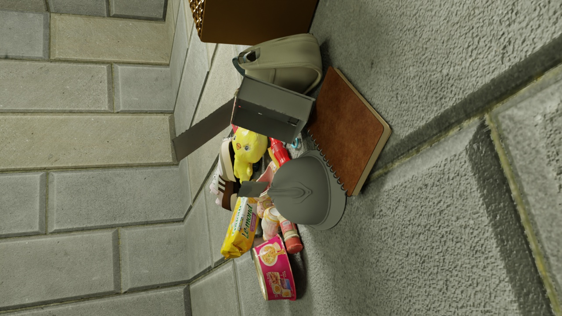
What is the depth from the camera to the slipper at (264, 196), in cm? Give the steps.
Edges: (268, 164), (262, 218)
Real size across the line of sight: about 15.6 cm
Size in pixels = sqrt((268 - 262)^2 + (218 - 164)^2) = 54 px
Focal length: about 400 px
Distance from the camera = focal length * real size / size in pixels = 400 * 15.6 / 54 = 115.6 cm
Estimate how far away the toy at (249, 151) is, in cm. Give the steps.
Edges: (240, 127), (240, 183)
Real size across the line of sight: about 17.1 cm
Size in pixels = 183 - 127 = 56 px
Distance from the camera = focal length * real size / size in pixels = 400 * 17.1 / 56 = 122.1 cm
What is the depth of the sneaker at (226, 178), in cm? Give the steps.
Edges: (232, 143), (216, 202)
Real size across the line of sight: about 21.1 cm
Size in pixels = sqrt((232 - 216)^2 + (202 - 143)^2) = 61 px
Distance from the camera = focal length * real size / size in pixels = 400 * 21.1 / 61 = 138.4 cm
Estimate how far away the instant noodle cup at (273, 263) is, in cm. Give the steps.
Edges: (277, 234), (294, 300)
Real size across the line of sight: about 17.9 cm
Size in pixels = sqrt((294 - 277)^2 + (300 - 234)^2) = 68 px
Distance from the camera = focal length * real size / size in pixels = 400 * 17.9 / 68 = 105.3 cm
